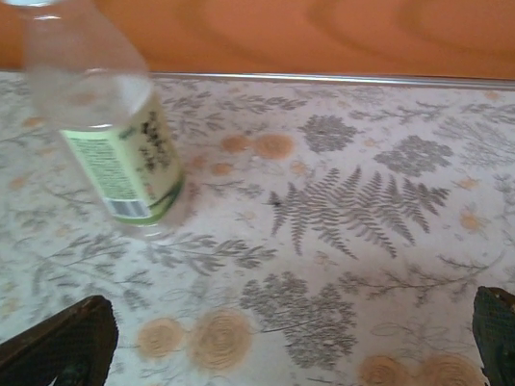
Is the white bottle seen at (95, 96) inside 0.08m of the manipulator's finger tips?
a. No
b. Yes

a

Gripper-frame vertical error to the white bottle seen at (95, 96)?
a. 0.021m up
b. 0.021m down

a

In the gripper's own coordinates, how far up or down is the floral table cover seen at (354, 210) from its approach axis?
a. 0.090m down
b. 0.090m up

a

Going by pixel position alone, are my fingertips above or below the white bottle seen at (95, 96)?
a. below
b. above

a

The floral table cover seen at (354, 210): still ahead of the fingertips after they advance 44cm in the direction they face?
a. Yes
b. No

b

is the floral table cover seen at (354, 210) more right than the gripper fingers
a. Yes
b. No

a

